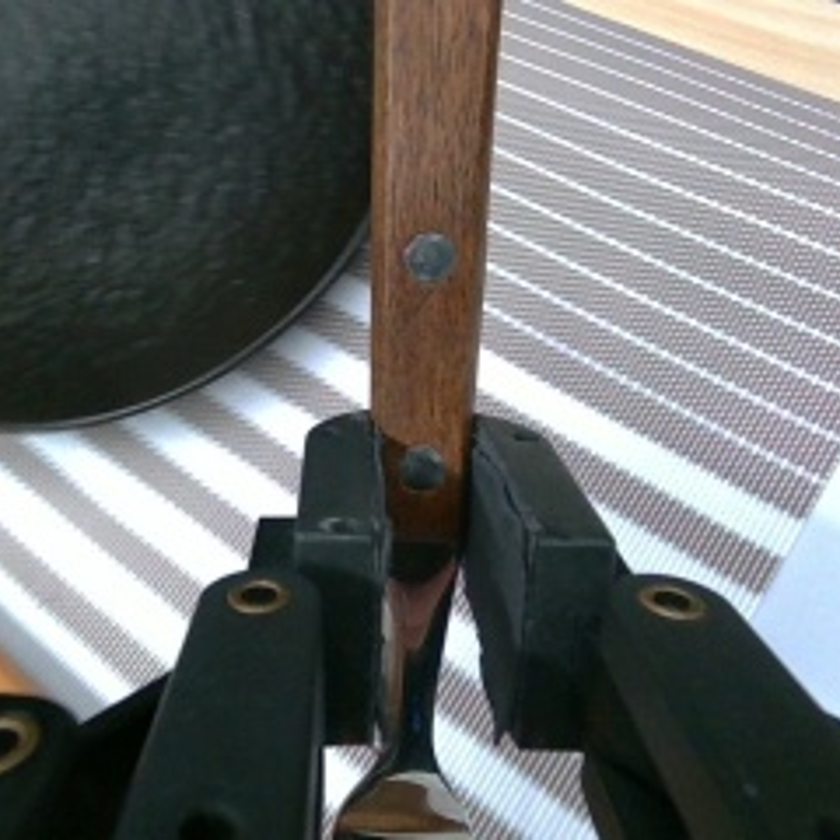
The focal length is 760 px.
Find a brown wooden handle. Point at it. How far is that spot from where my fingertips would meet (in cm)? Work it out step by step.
Where the fingertips would meet: at (405, 464), depth ≈ 11.2 cm
Brown wooden handle: at (411, 110), depth ≈ 7.6 cm
Forward = object depth − fingertip depth = 7.6 − 11.2 = -3.6 cm
Right of the fingertips ≈ -0.2 cm
Down from the fingertips ≈ -3.8 cm
Distance = √(forward² + right² + down²) = √((-3.6)² + (-0.2)² + (-3.8)²) = 5.2 cm
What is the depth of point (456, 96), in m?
0.076
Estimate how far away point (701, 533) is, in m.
0.195
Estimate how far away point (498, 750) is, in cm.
18.5
